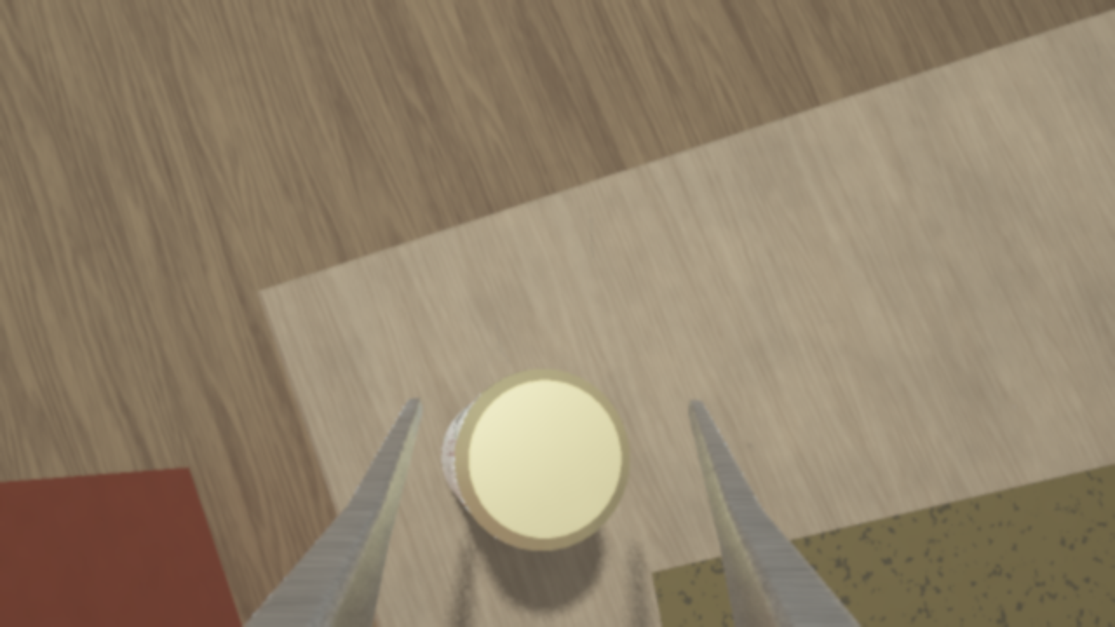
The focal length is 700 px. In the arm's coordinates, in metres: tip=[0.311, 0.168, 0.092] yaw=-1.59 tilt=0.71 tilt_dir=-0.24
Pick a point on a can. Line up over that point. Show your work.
Can: pixel (539, 458)
Where the gripper would land, going straight down: (537, 411)
Gap right in the image ≈ 0.000 m
Gap up in the image ≈ -0.013 m
Image right, in the arm's axes = (cos(yaw), sin(yaw)) = (cos(-1.59), sin(-1.59)) = (-0.019, -1.000)
Image up, in the arm's axes = (-sin(yaw), cos(yaw)) = (1.000, -0.019)
Move = gap right × image right + gap up × image up = 0.000 × (-0.019, -1.000) + (-0.013) × (1.000, -0.019) = (-0.013, 0.000) m
New position = tip + move = (0.311, 0.168) + (-0.013, 0.000) = (0.298, 0.168) m
Length of the move = √((-0.013)² + 0.000²) = 0.013 m
Lined up already (within 0.02 m)? 0.013 < 0.02, so yes
